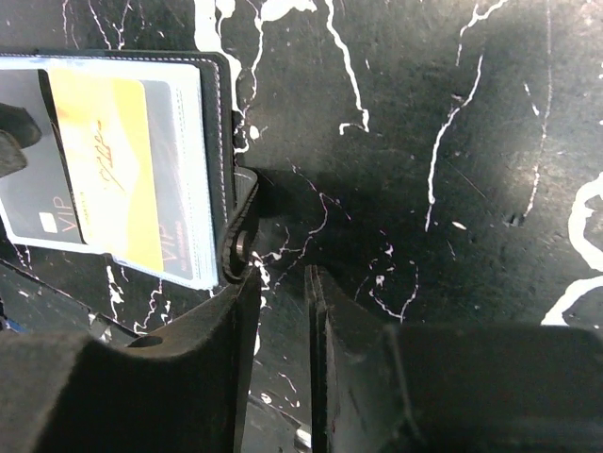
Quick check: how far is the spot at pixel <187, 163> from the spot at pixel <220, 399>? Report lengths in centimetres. About 9.6 centimetres
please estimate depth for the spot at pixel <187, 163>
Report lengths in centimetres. About 14.4 centimetres
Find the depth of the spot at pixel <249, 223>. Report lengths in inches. About 5.4 inches
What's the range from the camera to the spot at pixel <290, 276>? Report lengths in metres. About 0.159 metres
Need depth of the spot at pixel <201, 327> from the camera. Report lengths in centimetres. About 8.2 centimetres
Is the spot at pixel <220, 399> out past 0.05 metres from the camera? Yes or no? Yes
